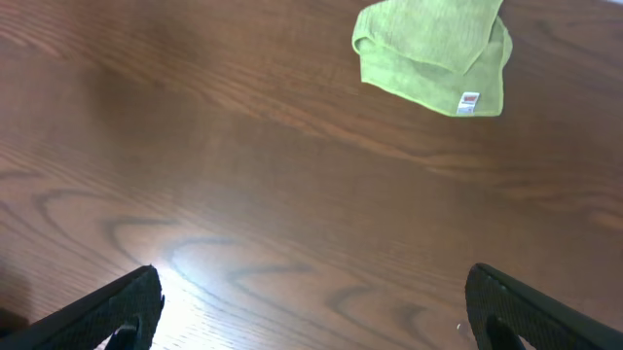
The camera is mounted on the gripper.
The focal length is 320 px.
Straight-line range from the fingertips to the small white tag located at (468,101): 0.445 meters.
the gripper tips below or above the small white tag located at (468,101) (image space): Below.
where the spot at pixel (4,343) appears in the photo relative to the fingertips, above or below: Below.
